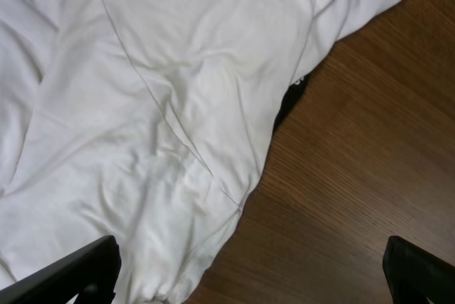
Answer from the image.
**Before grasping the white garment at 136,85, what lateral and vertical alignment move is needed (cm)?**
7.0 cm to the left; 3.6 cm up.

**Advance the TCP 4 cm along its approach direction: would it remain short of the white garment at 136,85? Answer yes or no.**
Yes.

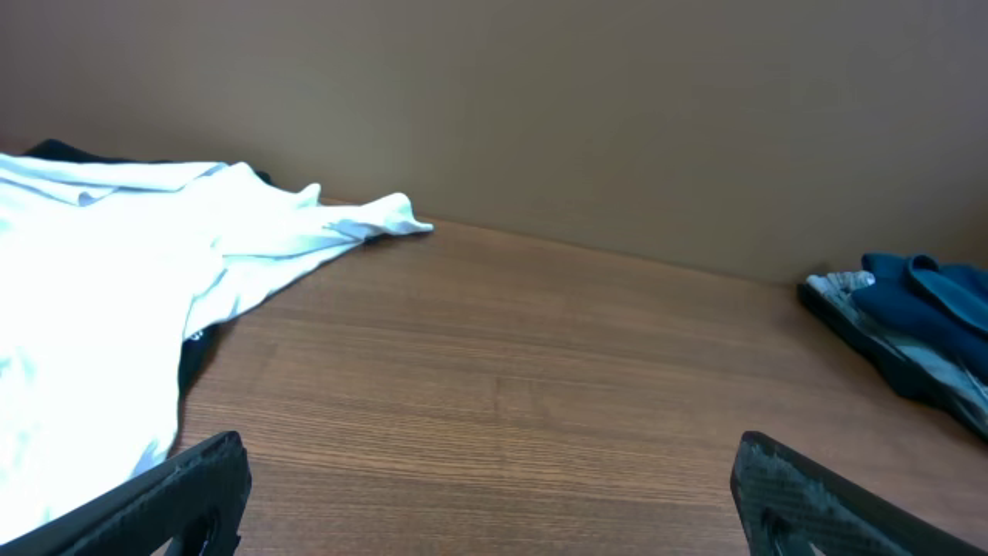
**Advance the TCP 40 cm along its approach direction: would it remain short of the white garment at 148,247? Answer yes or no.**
No.

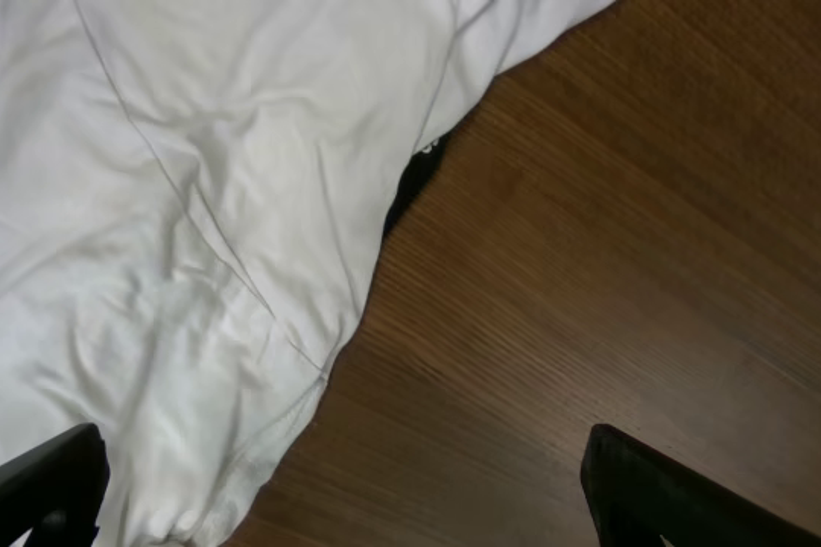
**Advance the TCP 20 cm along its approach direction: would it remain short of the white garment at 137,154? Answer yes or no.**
No.

